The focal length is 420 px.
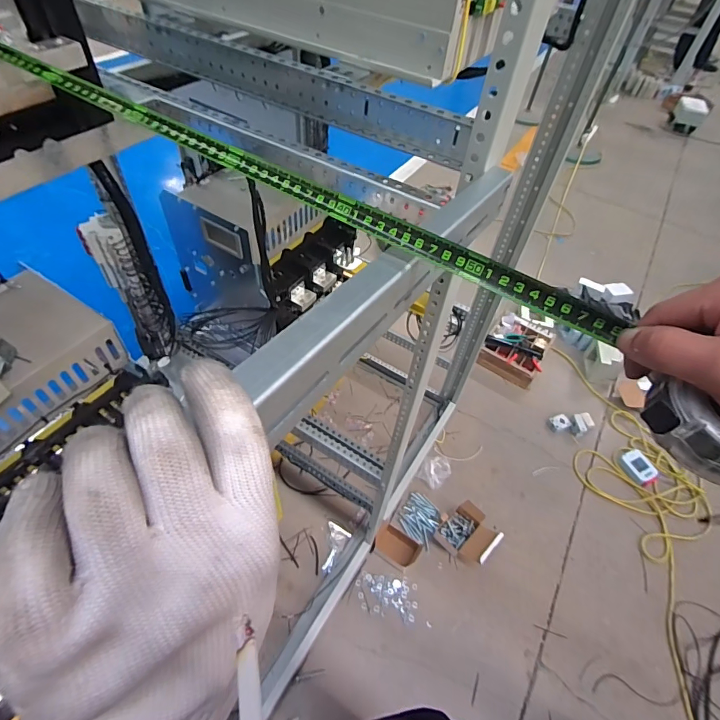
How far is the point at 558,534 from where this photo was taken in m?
1.67

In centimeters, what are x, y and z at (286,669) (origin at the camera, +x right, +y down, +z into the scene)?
(-21.9, 92.8, 126.9)

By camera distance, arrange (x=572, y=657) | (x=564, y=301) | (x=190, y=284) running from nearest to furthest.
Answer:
(x=564, y=301), (x=190, y=284), (x=572, y=657)

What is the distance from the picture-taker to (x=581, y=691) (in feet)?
4.47

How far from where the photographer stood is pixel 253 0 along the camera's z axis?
59.1 centimetres

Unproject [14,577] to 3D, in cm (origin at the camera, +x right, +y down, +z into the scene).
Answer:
(-9.2, 5.8, 11.3)

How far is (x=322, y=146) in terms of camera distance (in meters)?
1.24

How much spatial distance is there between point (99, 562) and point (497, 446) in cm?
193.4

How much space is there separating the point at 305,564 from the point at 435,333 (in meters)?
1.19

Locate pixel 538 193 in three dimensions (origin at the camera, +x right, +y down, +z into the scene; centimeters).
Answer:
(47.4, -44.3, 112.6)

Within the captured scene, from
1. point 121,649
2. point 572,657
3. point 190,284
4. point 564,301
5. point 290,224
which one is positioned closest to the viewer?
point 121,649

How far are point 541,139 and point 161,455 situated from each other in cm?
119.8

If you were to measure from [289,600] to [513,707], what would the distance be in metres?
0.77

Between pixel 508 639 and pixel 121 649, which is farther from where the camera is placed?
pixel 508 639

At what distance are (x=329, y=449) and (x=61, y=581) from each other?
3.295 feet

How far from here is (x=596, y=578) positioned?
62.92 inches

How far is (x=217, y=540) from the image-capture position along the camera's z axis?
0.15 metres

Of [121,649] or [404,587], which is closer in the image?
[121,649]

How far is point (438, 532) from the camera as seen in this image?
1595 mm

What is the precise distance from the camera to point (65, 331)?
738mm

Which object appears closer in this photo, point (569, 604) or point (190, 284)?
point (190, 284)

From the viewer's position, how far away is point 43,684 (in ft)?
0.38

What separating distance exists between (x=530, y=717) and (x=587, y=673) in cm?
25.2
